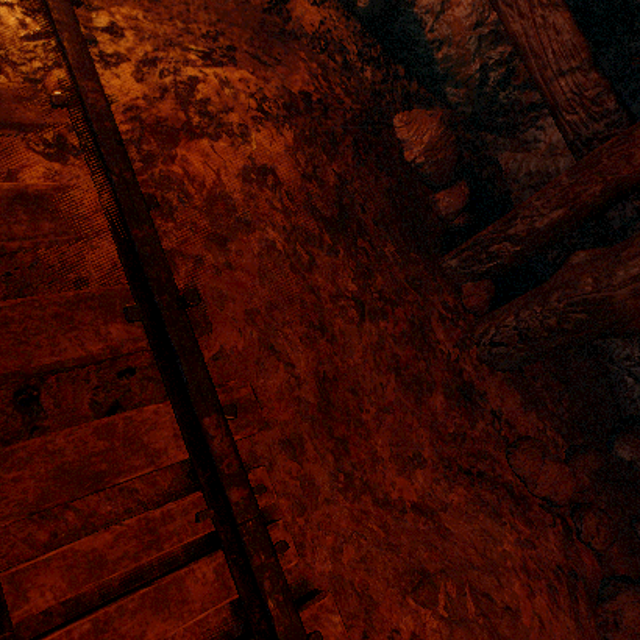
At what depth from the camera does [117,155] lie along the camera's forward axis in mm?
1724

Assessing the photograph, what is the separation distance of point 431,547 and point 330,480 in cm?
54

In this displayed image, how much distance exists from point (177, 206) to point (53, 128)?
492 millimetres

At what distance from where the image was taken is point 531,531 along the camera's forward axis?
234 centimetres

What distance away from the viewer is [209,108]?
6.94ft

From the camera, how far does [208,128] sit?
6.77ft

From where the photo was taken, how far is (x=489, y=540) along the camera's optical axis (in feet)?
7.13

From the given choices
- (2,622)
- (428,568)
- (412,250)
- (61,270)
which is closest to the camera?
(2,622)

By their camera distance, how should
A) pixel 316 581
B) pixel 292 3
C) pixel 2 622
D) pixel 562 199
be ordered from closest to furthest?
1. pixel 2 622
2. pixel 316 581
3. pixel 562 199
4. pixel 292 3

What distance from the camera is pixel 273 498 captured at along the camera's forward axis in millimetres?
1614

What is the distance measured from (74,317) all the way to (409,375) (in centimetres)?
144

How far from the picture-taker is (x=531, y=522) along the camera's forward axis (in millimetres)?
2388

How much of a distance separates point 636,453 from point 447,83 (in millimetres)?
2535

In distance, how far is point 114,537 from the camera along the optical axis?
1312 mm

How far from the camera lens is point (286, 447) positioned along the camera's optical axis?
184 centimetres

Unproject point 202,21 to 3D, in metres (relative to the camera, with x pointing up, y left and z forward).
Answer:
(1.40, 0.57, 2.42)

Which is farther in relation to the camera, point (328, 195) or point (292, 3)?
point (292, 3)

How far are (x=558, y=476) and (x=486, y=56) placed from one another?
2477 mm

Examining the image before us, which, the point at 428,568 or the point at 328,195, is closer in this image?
the point at 428,568

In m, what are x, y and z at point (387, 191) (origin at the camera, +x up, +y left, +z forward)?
(0.67, -0.35, 2.74)

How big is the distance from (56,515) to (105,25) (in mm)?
1893

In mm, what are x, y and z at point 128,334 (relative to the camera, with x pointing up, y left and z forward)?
(-51, 624, 1575)

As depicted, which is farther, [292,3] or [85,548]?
[292,3]
